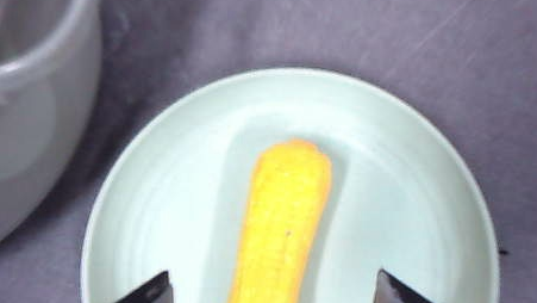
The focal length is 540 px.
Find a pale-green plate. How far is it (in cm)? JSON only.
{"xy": [422, 196], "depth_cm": 27.9}
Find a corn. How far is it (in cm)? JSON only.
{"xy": [273, 272], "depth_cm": 24.2}
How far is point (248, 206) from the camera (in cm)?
25.4
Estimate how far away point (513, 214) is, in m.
0.29
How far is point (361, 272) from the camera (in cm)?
27.7
